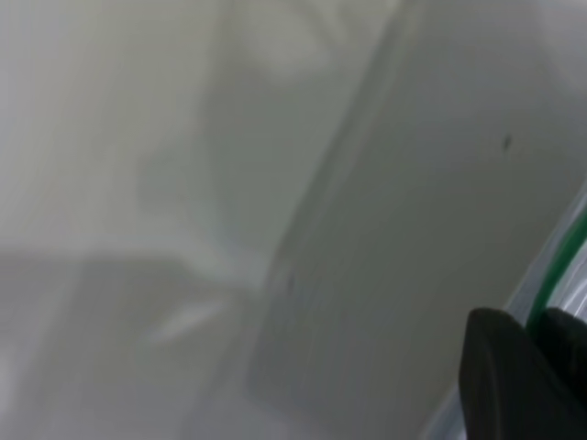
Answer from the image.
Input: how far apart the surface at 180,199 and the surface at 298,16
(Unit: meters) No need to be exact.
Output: 0.10 meters
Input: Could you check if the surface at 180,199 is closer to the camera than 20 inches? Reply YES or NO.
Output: YES
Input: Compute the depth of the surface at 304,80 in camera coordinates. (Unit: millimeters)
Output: 258 millimeters
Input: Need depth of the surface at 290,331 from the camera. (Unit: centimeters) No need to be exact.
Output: 24 centimeters
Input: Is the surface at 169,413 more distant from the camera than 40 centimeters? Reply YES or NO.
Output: NO
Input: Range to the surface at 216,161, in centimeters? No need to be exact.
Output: 24 centimeters
